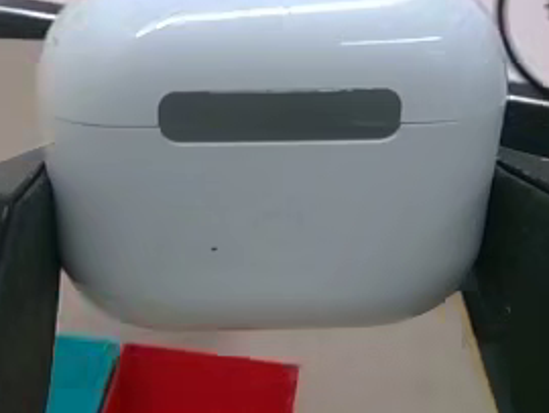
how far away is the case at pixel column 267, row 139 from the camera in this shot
84mm
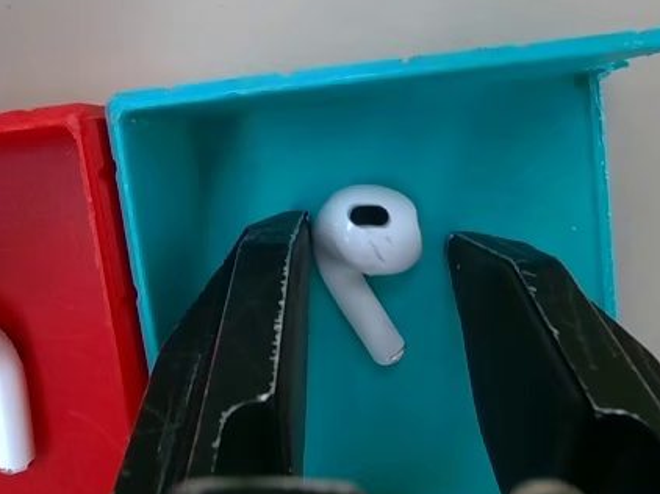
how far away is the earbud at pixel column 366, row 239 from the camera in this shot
97mm
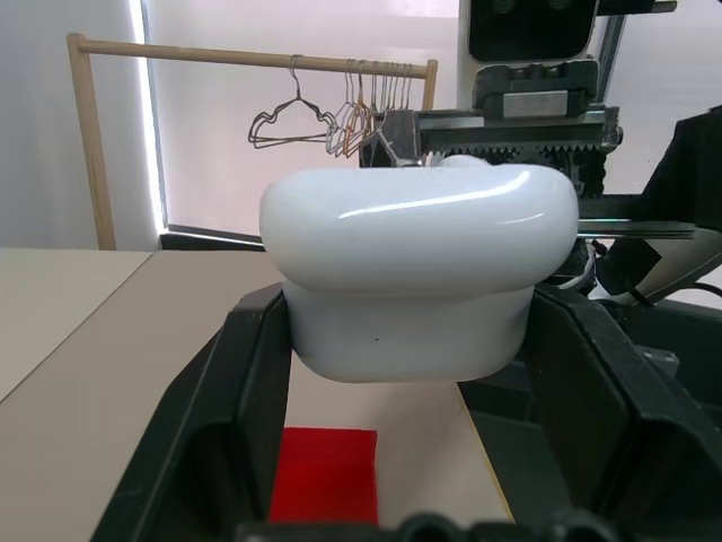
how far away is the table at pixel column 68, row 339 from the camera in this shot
442mm
